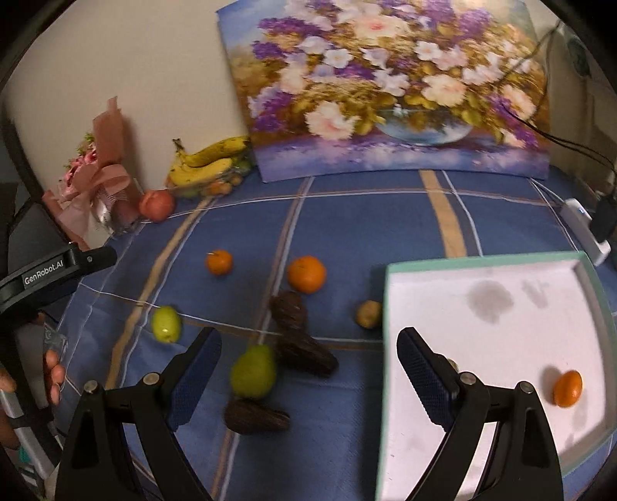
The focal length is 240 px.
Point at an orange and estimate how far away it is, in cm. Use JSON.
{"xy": [307, 272], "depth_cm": 23.5}
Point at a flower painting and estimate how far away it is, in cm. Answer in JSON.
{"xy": [341, 86], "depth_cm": 29.4}
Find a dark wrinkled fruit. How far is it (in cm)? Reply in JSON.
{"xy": [245, 416], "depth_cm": 15.7}
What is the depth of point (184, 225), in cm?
41.5
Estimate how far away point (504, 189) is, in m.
0.27
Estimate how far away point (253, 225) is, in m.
0.35
